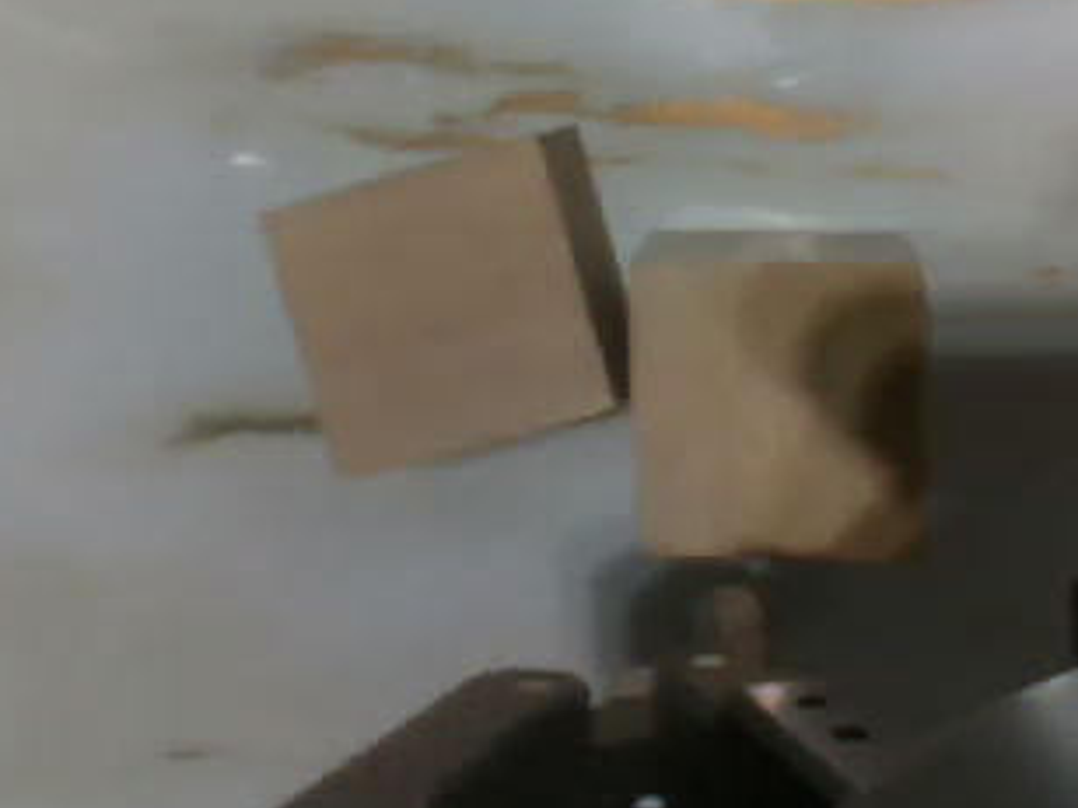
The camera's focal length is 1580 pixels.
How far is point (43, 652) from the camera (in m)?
0.333
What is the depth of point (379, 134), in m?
0.313
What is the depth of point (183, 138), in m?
0.317
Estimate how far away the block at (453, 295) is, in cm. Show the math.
Physical span ≈ 4.8 cm
Edges: (418, 170), (496, 442)
Span in the image = sqrt((496 - 418)^2 + (442 - 170)^2) = 283 px
Distance from the camera = focal length * physical span / span in the image = 1580 * 4.8 / 283 = 26.8 cm
